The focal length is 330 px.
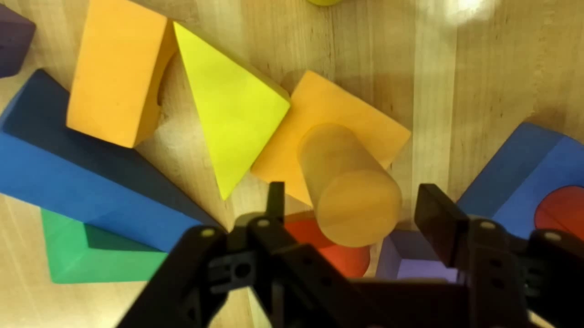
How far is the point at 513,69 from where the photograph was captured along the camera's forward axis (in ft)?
0.717

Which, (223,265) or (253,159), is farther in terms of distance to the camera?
(253,159)

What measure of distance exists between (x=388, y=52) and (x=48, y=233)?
0.249 meters

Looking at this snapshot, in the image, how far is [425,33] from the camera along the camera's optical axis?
21.0 cm

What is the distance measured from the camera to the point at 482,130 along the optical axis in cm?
23.2

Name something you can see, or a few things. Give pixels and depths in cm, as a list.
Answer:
- yellow triangle (228, 104): 18.4 cm
- light-wood cylinder (325, 151): 16.8 cm
- flat square orange-tan block (337, 103): 20.1 cm

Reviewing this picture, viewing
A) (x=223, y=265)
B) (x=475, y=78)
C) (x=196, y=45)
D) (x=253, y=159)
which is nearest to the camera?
(x=223, y=265)

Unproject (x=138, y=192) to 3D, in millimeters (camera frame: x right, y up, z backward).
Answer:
(-93, -17, -204)

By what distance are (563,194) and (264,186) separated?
189 millimetres

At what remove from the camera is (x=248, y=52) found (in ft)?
0.695

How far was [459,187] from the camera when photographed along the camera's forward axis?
247 millimetres

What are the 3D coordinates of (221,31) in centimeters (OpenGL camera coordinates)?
(-4.4, 8.3, -20.7)

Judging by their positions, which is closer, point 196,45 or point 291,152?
point 196,45

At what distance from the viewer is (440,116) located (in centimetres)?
22.8

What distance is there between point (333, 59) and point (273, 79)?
0.040m

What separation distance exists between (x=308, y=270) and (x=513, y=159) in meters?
0.195

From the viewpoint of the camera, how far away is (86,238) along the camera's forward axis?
0.652 feet

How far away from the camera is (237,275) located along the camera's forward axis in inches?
4.49
